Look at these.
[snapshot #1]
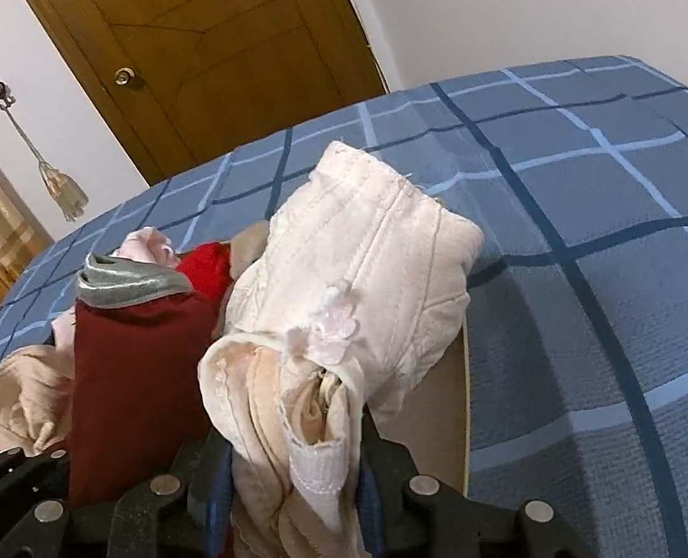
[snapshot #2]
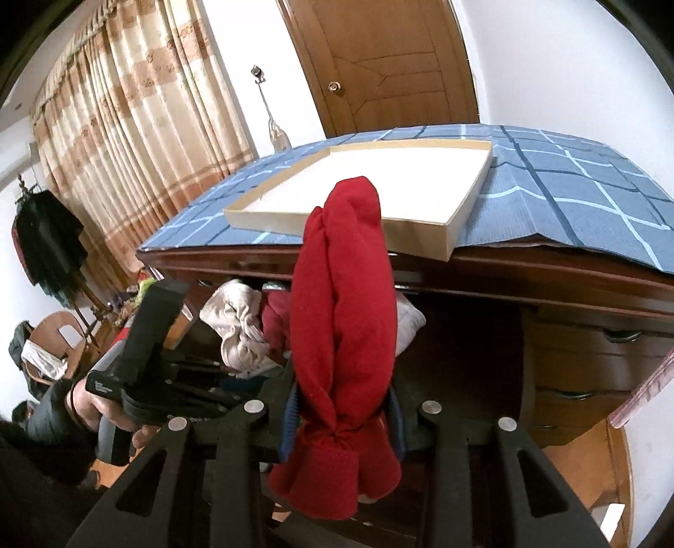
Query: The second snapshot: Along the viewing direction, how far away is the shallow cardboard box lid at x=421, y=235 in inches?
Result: The depth at the shallow cardboard box lid at x=421, y=235 is 6.6 inches.
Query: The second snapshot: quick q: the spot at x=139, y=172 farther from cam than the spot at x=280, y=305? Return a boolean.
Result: True
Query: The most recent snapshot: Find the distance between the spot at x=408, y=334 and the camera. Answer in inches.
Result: The camera's distance to the spot at x=408, y=334 comes out to 11.4 inches.
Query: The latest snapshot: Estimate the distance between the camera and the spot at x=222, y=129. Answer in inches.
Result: In camera coordinates, the spot at x=222, y=129 has a depth of 44.0 inches.
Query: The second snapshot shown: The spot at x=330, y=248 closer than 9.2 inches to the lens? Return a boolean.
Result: True
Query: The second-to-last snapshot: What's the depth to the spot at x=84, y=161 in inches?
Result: The camera sees the spot at x=84, y=161 at a depth of 41.4 inches.
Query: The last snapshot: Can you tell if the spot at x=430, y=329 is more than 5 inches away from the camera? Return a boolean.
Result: True
